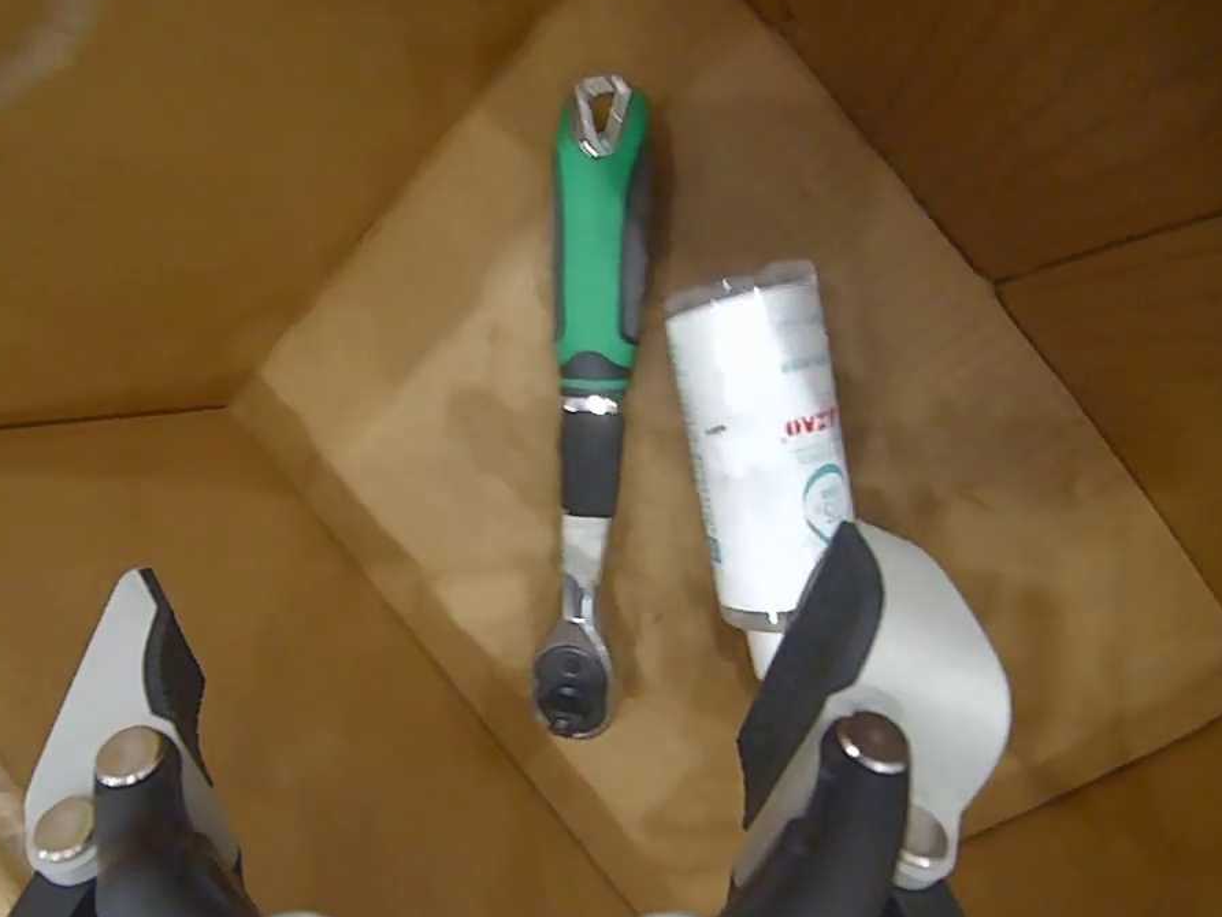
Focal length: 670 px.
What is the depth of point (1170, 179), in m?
0.09
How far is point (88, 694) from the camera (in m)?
0.09
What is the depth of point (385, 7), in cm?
15.4
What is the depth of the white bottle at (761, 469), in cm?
17.6
